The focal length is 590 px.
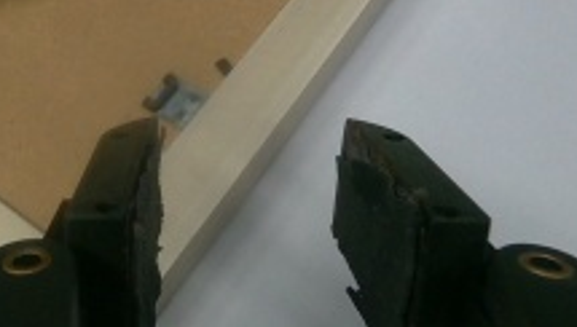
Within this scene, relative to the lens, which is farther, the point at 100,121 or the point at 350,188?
the point at 100,121

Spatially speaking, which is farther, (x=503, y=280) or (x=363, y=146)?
(x=363, y=146)

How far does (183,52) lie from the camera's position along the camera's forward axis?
0.189 metres

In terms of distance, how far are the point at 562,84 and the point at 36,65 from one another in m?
0.175

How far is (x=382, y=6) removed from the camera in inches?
8.38

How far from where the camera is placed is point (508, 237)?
0.589 feet

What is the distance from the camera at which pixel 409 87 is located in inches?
8.05

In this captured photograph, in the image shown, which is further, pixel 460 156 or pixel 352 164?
pixel 460 156

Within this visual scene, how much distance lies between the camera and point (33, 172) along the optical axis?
0.164 meters

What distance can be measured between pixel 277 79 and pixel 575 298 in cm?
12.3

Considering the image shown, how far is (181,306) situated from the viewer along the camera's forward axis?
0.538 ft

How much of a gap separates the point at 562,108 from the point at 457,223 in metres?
0.145

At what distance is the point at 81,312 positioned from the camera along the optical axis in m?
0.064

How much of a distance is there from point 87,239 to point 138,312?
12mm

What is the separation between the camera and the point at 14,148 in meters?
0.168

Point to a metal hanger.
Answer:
(173, 103)

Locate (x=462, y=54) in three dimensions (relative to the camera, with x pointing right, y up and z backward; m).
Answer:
(0.059, 0.038, -0.212)

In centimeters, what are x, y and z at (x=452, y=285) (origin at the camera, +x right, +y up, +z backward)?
(2.0, -1.5, -7.8)
